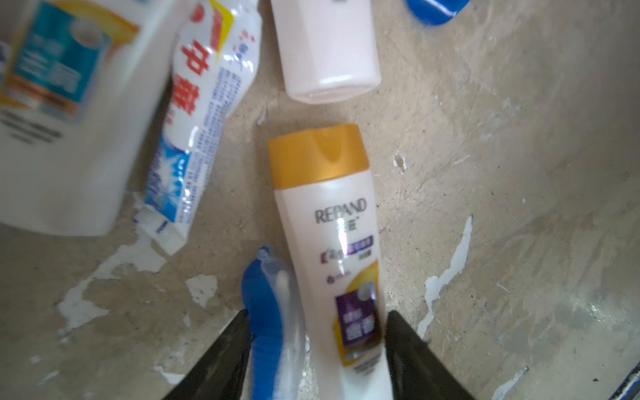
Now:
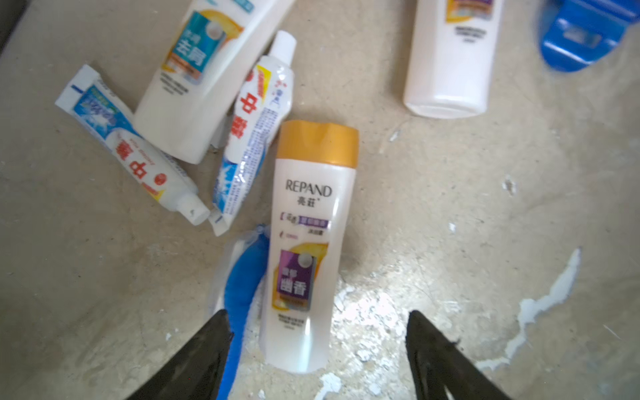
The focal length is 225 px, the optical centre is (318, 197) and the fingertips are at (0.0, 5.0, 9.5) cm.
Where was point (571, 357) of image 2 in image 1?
[474, 321]
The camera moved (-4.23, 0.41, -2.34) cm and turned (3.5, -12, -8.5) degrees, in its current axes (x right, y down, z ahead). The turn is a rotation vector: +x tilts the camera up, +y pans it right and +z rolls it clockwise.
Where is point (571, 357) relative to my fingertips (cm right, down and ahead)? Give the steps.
Same point in image 1: (474, 321)
Lens distortion: small
Corrected for the turn = (474, 321) rotated by (-3.5, 12, 8.5) degrees = (539, 397)
Disparity in y = 397 - 357 = 40 px
Pixels from centre = 397 - 197 = 200 px
Depth = (focal length * move down - pixels from centre * move ahead) / disparity = (225 * 0.41 - 200 * (-2.34)) / 40 = (92.25 - (-468)) / 40 = 560.25 / 40 = 14.0 cm
Right of the camera ≈ 15.8 cm
Down from the camera ≈ 9.3 cm
From the fingertips = (right, down, depth) - fingertips = (15.8, 9.3, 14.0) - (0.0, 5.0, 9.5) = (15.8, 4.3, 4.5) cm
Between the fingers? no
